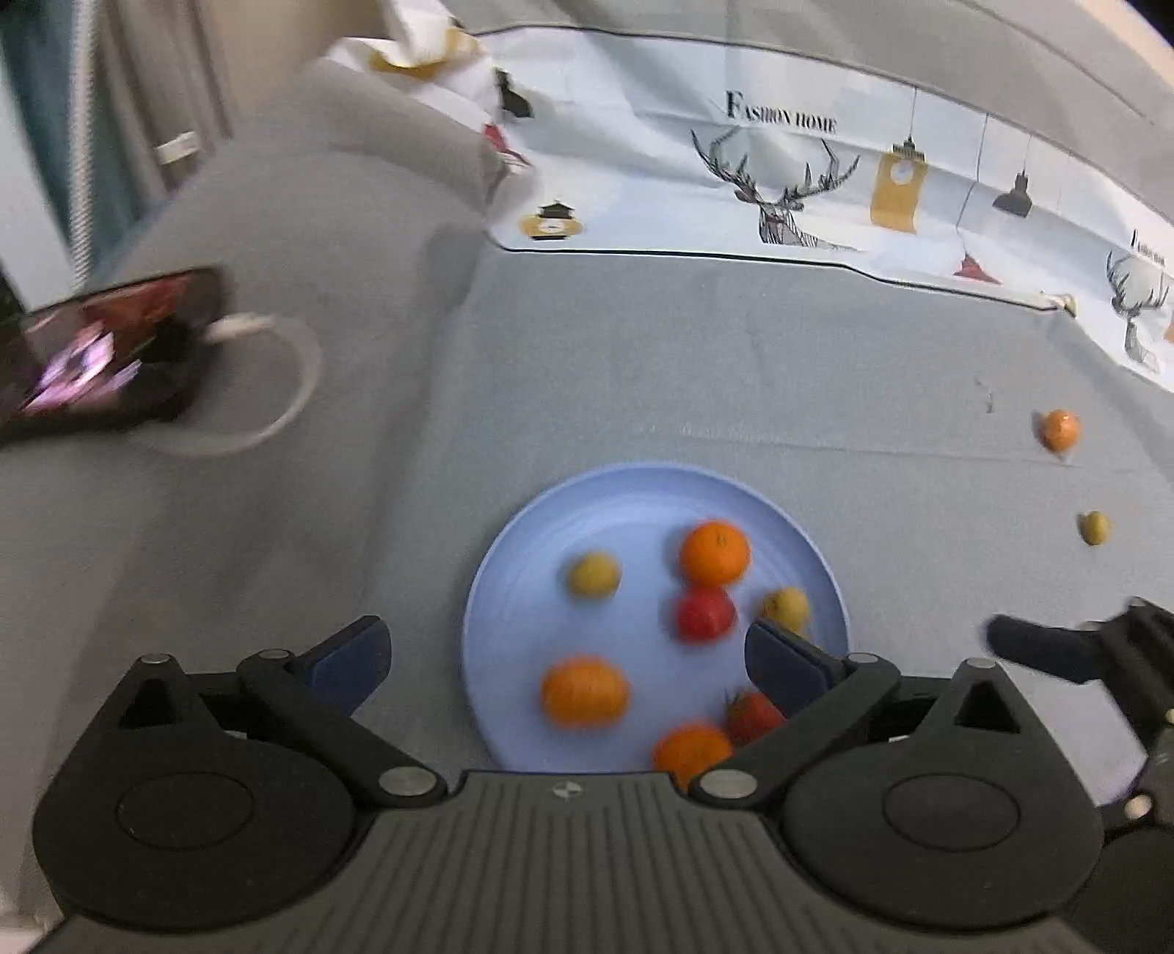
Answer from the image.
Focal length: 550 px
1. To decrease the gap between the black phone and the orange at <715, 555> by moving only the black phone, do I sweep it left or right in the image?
right
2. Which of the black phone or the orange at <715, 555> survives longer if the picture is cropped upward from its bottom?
the black phone
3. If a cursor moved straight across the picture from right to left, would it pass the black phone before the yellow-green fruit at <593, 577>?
no
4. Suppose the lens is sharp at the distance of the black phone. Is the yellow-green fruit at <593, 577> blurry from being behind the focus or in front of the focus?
behind the focus
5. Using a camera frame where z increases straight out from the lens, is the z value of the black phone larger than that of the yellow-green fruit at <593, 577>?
no
